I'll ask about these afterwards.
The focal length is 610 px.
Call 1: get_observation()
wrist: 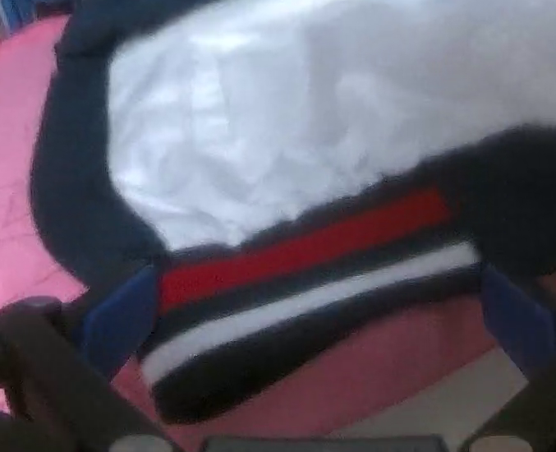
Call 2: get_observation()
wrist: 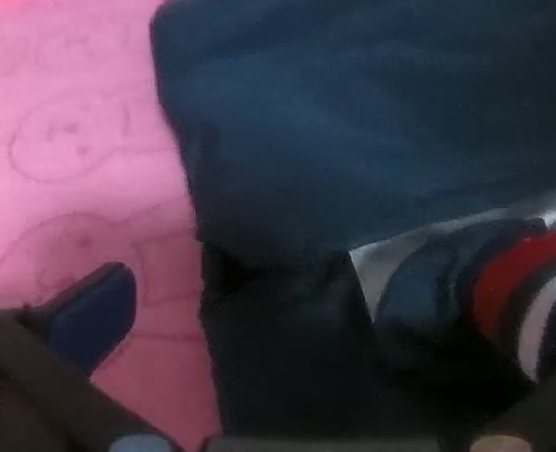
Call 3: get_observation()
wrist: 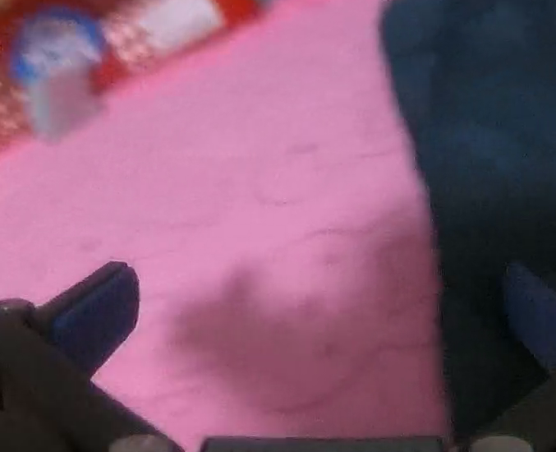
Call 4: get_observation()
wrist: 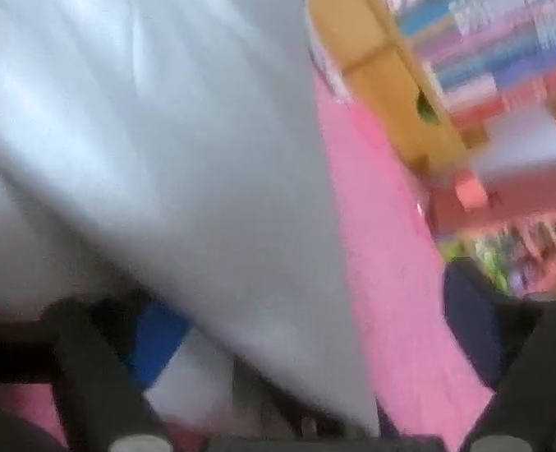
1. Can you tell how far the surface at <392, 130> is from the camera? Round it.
Roughly 29 inches from the viewpoint.
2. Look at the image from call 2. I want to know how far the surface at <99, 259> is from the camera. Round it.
Roughly 8 inches.
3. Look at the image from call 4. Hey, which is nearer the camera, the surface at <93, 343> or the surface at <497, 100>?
Looks like the surface at <93, 343>.
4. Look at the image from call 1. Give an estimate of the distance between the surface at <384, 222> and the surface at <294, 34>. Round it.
I'd say 6 inches.
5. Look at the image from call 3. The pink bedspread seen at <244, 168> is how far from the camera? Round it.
Depth: 11 inches.
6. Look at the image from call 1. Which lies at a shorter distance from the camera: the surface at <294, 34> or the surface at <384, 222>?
The nearer one is the surface at <384, 222>.
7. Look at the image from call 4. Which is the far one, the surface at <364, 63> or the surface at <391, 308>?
The surface at <364, 63> is more distant.
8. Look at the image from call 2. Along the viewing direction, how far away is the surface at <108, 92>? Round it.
11 inches.
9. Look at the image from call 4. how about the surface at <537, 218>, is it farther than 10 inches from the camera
yes
